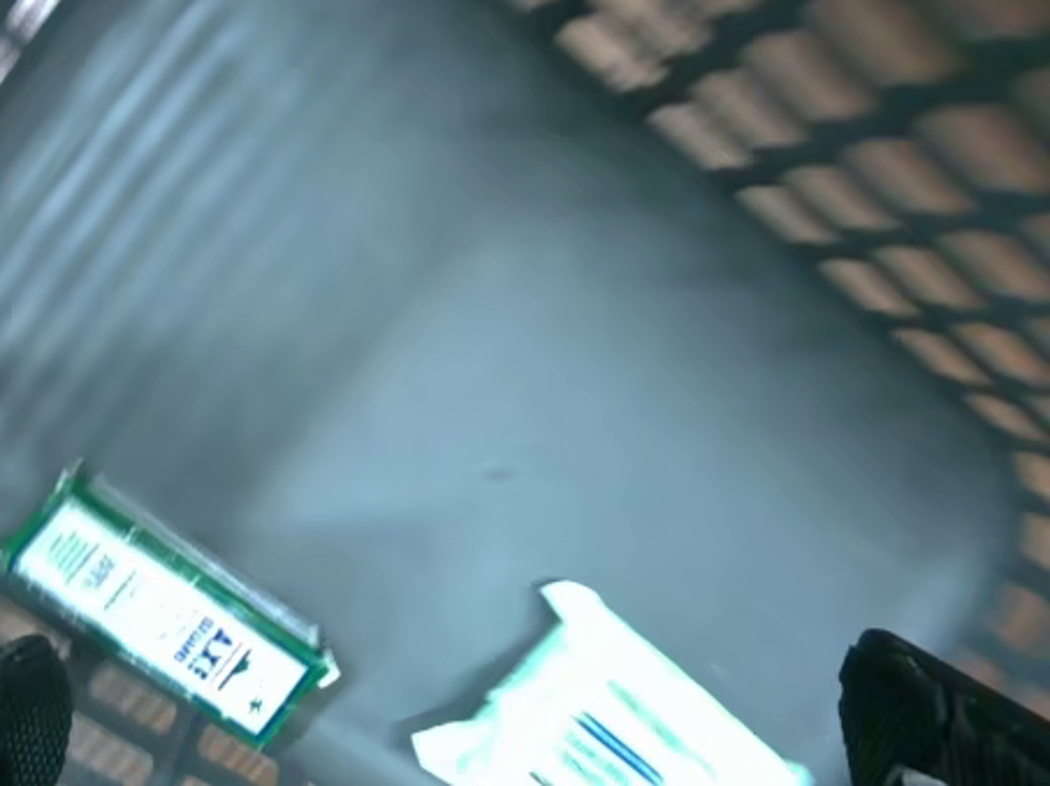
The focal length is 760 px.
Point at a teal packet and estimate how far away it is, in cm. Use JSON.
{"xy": [135, 585], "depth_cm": 21.0}
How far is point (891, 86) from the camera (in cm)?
16.1
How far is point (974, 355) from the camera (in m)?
0.227
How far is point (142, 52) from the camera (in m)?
0.216
